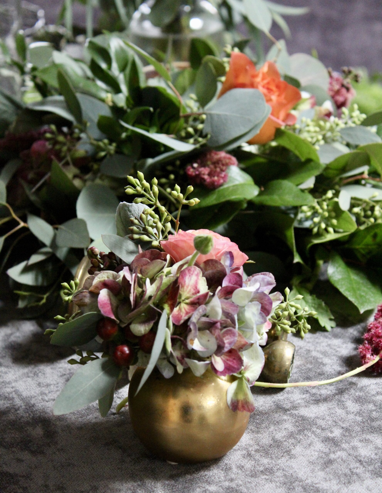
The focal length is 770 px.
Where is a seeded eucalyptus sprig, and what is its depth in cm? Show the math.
Pixel: (150, 217)
Edge pixels: (154, 247), (155, 178)
Size in pixels = √((155 − 154)² + (247 − 178)²) = 69 px
Physical size ≈ 4.6 cm
Depth = focal length × physical size / size in pixels = 770 × 4.6 / 69 = 51.3 cm
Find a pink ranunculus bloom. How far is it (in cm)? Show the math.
Pixel: (187, 247)
Edge pixels: (160, 242), (247, 257)
Size in pixels = √((247 − 160)² + (257 − 242)²) = 88 px
Physical size ≈ 5.8 cm
Depth = focal length × physical size / size in pixels = 770 × 5.8 / 88 = 50.8 cm
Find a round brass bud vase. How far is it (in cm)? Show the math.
Pixel: (185, 416)
Edge pixels: (129, 399), (243, 433)
Size in pixels = √((243 − 129)² + (433 − 399)²) = 119 px
Physical size ≈ 7.5 cm
Depth = focal length × physical size / size in pixels = 770 × 7.5 / 119 = 48.5 cm
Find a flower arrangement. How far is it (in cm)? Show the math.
Pixel: (171, 308)
Edge pixels: (56, 318), (315, 312)
Size in pixels = √((315 − 56)² + (318 − 312)²) = 259 px
Physical size ≈ 16.1 cm
Depth = focal length × physical size / size in pixels = 770 × 16.1 / 259 = 47.9 cm
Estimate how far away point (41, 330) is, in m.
0.67
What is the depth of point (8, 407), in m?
0.57
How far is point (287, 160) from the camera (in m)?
0.72
